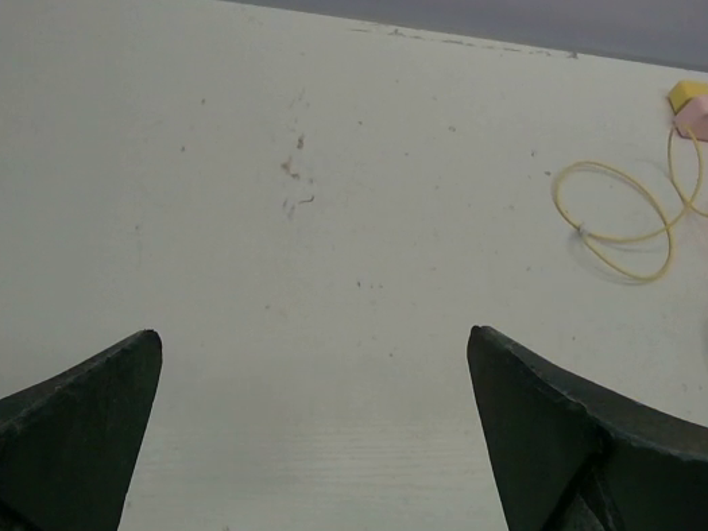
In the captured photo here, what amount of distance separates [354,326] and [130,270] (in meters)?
0.176

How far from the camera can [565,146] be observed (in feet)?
1.853

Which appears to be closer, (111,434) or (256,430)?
(111,434)

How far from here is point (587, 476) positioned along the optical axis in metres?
0.081

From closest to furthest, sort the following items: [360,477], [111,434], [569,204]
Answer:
1. [111,434]
2. [360,477]
3. [569,204]

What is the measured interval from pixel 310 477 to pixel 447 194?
279 mm

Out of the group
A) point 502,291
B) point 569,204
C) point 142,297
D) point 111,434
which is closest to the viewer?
point 111,434

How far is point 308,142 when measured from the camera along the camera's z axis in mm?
494

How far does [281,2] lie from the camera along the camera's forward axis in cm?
61.6

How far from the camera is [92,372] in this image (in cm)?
10.9

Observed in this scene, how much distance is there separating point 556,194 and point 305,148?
0.253 m

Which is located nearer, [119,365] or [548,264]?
[119,365]

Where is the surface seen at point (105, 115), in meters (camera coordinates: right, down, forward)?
(-0.224, -0.136, 0.463)

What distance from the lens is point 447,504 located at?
360 millimetres

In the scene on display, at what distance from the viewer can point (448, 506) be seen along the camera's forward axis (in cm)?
36.0

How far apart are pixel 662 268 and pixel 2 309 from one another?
562 mm

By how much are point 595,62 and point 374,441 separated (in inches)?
21.81

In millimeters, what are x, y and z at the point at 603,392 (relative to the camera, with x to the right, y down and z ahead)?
(46, 23, 98)

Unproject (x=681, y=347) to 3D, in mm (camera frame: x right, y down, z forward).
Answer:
(288, 71, 465)

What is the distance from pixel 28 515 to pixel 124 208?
1.220 ft

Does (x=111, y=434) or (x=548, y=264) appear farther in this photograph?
(x=548, y=264)

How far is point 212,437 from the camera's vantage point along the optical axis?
35.0 cm

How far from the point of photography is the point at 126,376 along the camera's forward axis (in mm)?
124
